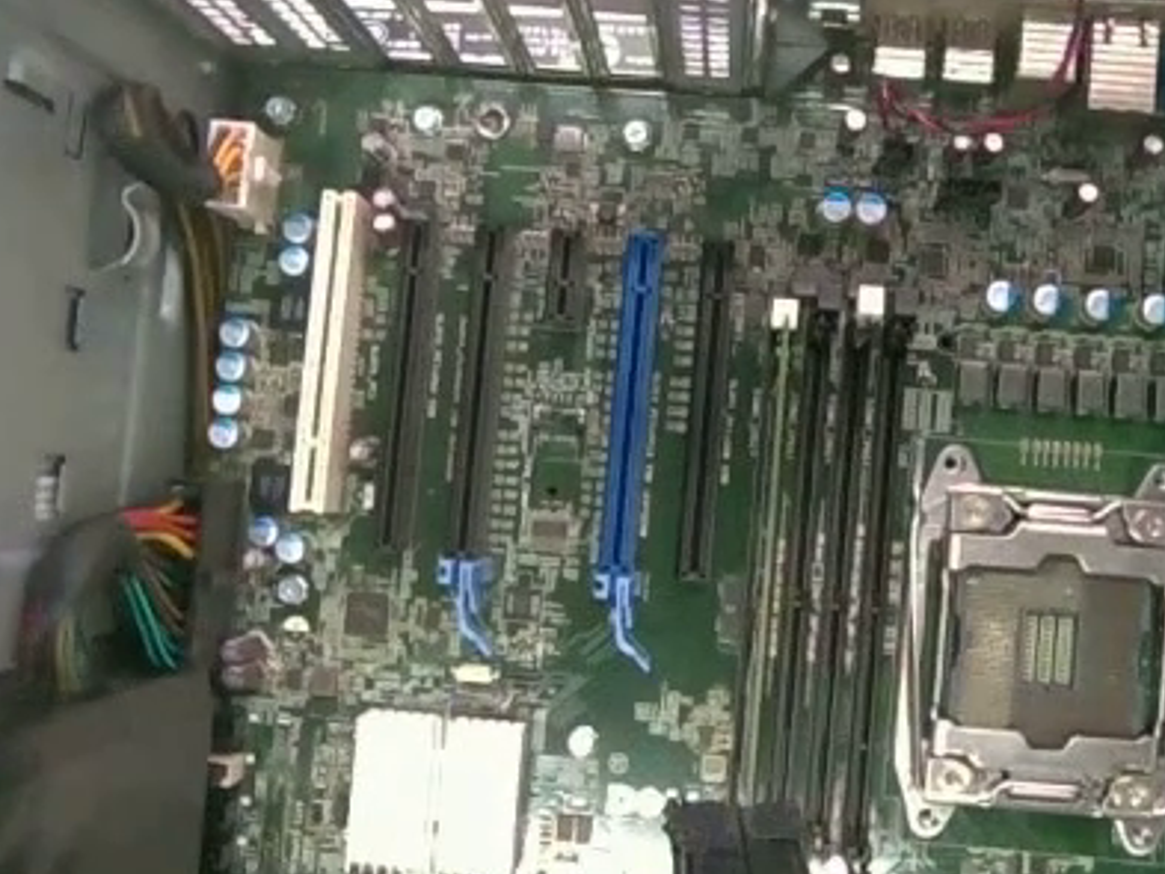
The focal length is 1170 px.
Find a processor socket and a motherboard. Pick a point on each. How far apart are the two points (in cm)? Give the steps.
Processor socket: pixel (1047, 647), depth ≈ 30.8 cm
Motherboard: pixel (831, 454), depth ≈ 31.4 cm
Gap across the image ≈ 7.6 cm
Depth gap = 31.4 - 30.8 = 0.6 cm
Distance = sqrt(gap across the image^2 + depth gap^2) = sqrt(7.6^2 + 0.6^2) = 7.6 cm
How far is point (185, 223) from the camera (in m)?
0.307
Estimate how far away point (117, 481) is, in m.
0.290
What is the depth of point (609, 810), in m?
0.311
